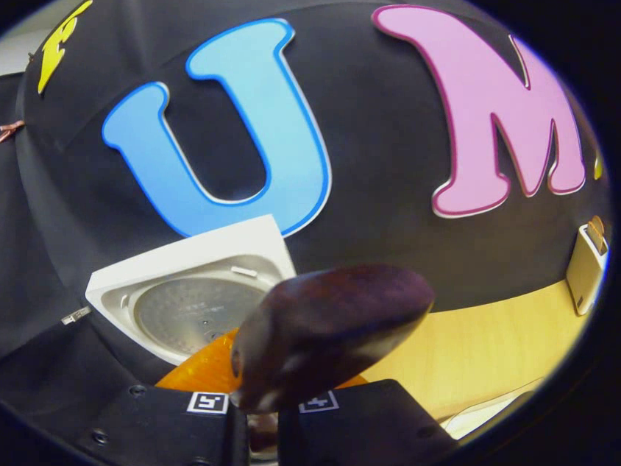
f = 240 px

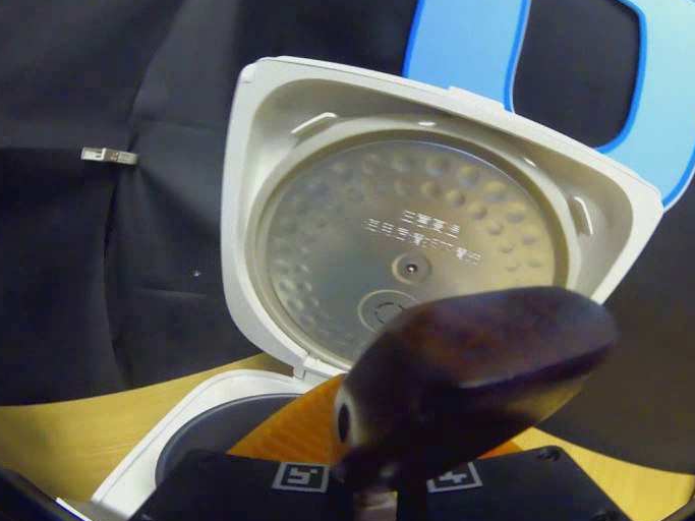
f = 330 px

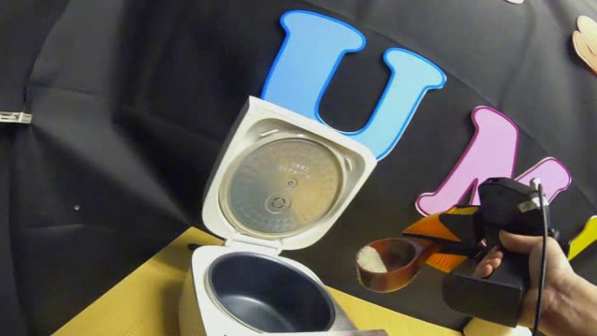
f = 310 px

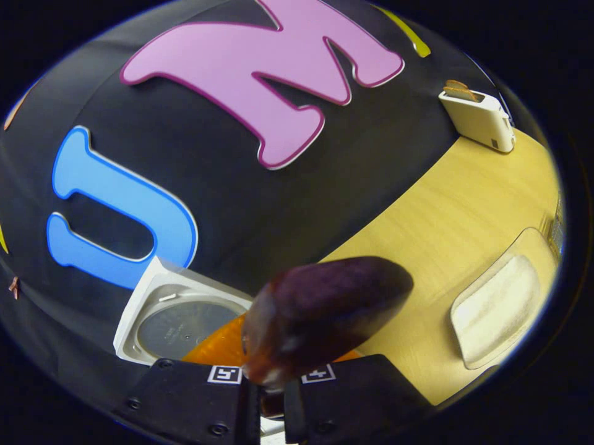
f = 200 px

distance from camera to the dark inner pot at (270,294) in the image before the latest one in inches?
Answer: 19.0 in
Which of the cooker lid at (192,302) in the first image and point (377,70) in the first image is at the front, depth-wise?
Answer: point (377,70) in the first image
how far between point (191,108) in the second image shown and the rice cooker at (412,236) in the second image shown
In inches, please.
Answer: 16.0 in
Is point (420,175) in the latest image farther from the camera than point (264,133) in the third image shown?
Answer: yes
